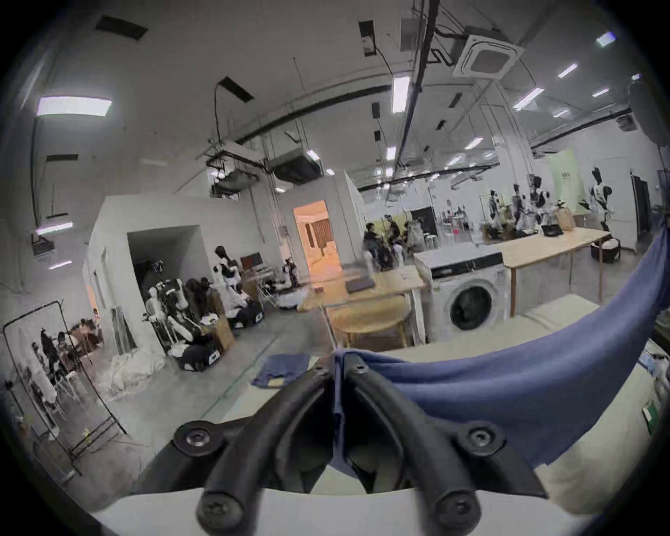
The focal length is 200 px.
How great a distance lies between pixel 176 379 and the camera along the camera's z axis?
184.6cm

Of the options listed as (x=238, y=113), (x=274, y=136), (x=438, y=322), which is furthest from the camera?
(x=274, y=136)

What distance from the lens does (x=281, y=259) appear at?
19.437ft

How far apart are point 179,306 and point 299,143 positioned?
708.5cm

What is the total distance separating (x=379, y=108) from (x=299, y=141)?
3.232 metres

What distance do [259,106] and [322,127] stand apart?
2.661m

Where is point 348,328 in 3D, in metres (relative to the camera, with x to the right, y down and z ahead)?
(0.110, 0.497, 1.610)

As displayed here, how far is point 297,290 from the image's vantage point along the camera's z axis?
389.1 cm

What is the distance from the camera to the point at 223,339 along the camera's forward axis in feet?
8.313

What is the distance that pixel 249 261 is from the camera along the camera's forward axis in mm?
4992

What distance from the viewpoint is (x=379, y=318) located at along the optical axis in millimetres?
1632

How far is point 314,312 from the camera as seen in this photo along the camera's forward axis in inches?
131.22

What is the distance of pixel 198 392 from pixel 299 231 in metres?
5.555

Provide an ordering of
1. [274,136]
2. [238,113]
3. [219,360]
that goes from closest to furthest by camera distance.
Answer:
[219,360], [238,113], [274,136]

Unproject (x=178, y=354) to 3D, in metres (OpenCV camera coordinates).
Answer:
(-2.067, 1.127, 1.932)

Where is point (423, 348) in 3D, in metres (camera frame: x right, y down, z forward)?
(0.430, 0.395, 0.869)

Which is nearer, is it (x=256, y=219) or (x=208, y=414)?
(x=208, y=414)

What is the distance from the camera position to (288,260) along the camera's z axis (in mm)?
3742

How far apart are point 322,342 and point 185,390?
184.2 cm

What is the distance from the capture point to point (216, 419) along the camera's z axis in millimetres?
1198

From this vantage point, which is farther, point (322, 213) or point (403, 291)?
point (322, 213)

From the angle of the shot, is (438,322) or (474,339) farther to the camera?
(438,322)

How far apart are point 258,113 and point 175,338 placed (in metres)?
5.823
